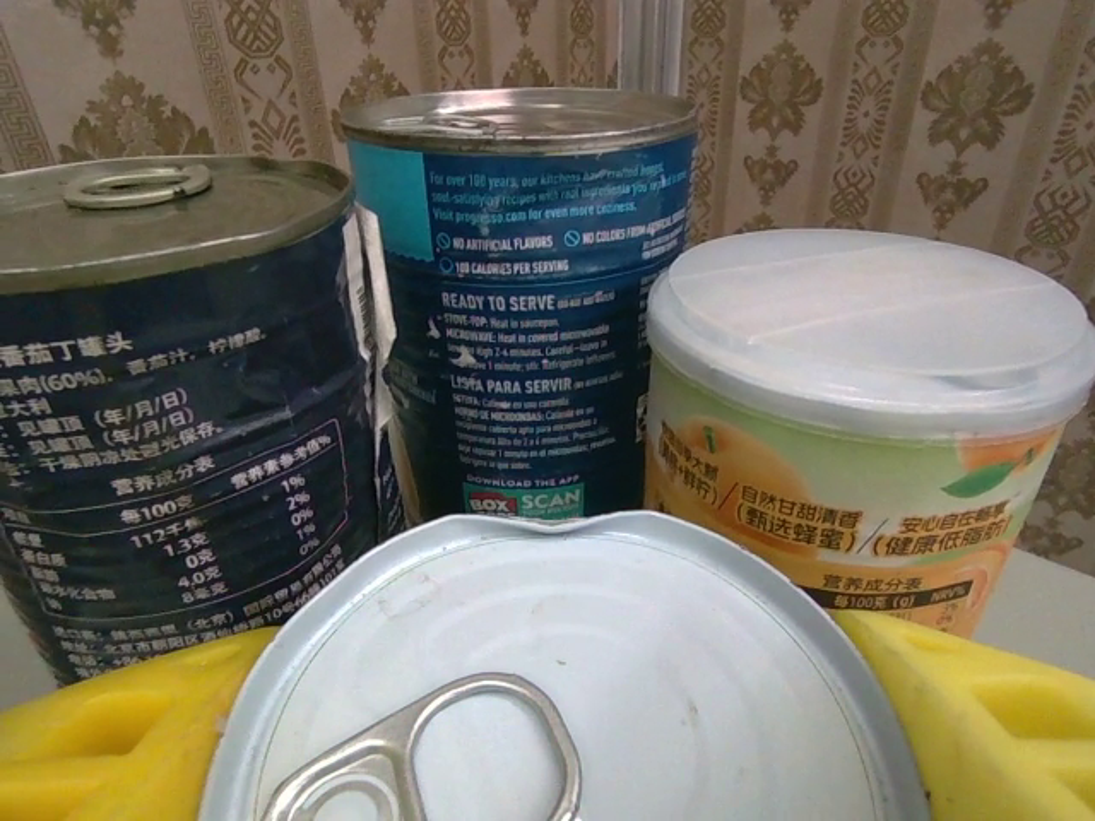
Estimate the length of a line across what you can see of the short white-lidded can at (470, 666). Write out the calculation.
Actual size ≈ 7.3 cm
Opposite edges: (255, 666), (866, 666)
Apparent size = 866 − 255 = 611 px
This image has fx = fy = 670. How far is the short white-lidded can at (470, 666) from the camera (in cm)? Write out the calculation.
Distance = focal length × actual size ÷ apparent size = 670 × 7.3 ÷ 611 = 8.0 cm
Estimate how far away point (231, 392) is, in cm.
9.4
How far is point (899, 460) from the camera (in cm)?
9.7
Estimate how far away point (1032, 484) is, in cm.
10.8
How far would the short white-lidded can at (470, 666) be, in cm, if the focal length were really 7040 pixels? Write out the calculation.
Distance = focal length × actual size ÷ apparent size = 7040 × 7.3 ÷ 611 = 84.1 cm
